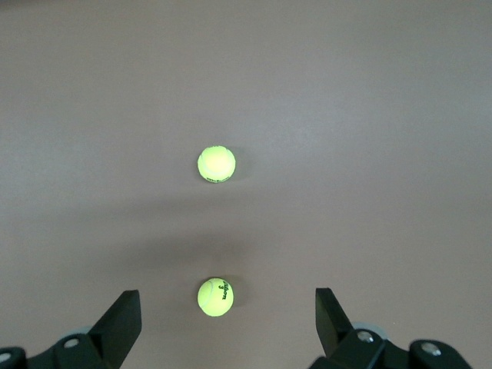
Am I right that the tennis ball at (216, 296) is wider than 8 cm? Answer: Nope
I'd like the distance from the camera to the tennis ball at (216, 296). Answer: 53.8 cm
